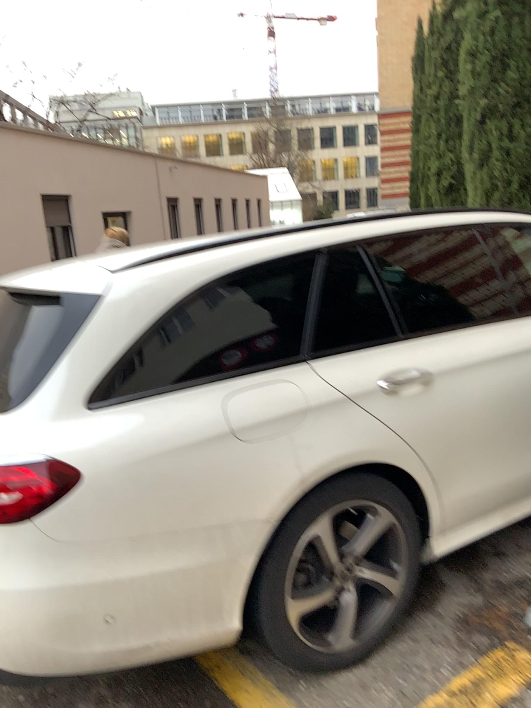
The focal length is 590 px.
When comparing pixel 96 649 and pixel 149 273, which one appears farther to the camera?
pixel 149 273

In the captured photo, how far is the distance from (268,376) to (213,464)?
13.0 inches

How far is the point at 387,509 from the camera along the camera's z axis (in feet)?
6.44

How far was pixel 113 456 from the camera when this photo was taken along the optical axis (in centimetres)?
154

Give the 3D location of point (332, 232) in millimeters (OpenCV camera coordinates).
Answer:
(245, -413, 2131)

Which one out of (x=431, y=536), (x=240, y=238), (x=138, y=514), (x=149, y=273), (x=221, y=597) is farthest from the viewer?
(x=431, y=536)

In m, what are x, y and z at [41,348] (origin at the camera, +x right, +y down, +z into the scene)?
(-0.63, 0.01, 1.66)

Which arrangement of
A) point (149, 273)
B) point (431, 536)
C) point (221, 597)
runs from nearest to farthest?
point (221, 597) → point (149, 273) → point (431, 536)

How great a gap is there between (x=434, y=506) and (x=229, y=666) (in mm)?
887

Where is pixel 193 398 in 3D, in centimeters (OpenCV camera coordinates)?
(-20, 15, 169)

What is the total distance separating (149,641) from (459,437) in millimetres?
1211

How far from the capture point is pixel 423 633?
6.74 feet

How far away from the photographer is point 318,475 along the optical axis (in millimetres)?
1769

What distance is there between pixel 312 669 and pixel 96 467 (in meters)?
1.00

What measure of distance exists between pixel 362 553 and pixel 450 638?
451 millimetres

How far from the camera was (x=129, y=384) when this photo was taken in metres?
1.67

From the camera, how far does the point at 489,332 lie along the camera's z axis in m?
2.23

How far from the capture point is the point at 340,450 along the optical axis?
181cm

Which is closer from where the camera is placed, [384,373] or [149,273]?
[149,273]

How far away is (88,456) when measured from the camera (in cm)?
152

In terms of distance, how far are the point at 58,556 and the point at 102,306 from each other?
682 millimetres

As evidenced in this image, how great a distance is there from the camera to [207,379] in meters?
1.75

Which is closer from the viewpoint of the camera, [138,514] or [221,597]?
[138,514]
